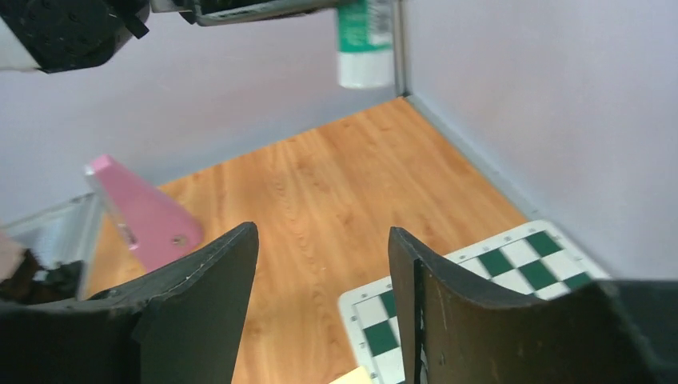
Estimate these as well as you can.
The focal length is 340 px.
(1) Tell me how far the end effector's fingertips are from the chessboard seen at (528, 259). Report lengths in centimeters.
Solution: It measures 42.3 cm.
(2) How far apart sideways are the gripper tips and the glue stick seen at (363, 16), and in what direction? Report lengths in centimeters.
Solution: From here, 1.5 cm right.
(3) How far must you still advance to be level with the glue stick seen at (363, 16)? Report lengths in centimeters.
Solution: 3.1 cm or so.
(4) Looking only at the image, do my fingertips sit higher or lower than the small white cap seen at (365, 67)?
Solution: The fingertips are lower in the image.
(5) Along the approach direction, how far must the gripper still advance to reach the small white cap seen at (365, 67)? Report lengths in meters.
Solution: Around 0.025 m forward.
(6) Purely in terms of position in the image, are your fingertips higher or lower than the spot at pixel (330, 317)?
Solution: The fingertips are higher in the image.
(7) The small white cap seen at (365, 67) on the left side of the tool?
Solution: No.
